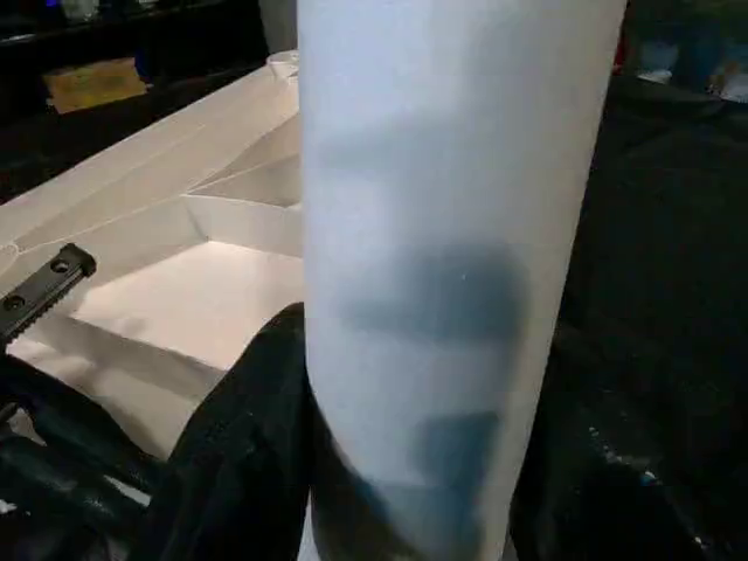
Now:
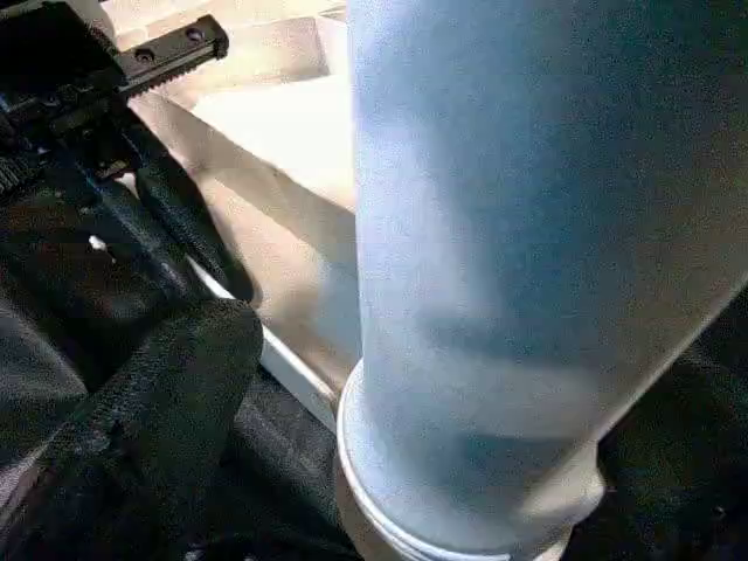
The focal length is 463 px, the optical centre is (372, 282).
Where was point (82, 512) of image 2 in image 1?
out of view
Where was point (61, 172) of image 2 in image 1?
out of view
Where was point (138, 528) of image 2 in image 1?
out of view
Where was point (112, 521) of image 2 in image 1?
out of view
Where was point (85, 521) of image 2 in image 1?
out of view
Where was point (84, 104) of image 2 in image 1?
out of view
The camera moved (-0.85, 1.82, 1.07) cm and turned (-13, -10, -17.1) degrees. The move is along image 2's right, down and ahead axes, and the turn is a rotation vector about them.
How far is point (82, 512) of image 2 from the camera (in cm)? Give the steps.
Match in image 1: out of view, so can't triangulate
Depth by eye ~ 4.8 cm
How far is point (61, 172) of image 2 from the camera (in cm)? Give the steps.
Match in image 1: out of view, so can't triangulate
Depth by eye ~ 13.6 cm
